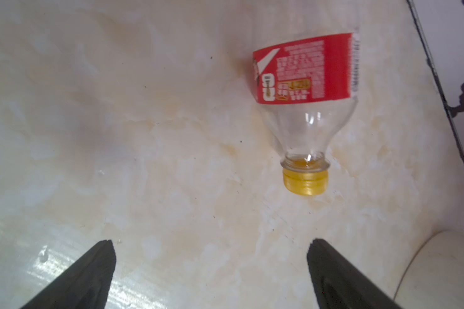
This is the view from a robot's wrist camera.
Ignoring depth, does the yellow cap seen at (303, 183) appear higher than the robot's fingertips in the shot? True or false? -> True
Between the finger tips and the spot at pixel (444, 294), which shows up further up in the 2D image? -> The finger tips
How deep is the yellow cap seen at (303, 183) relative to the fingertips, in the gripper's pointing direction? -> ~5.1 cm
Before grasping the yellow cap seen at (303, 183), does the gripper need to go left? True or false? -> False
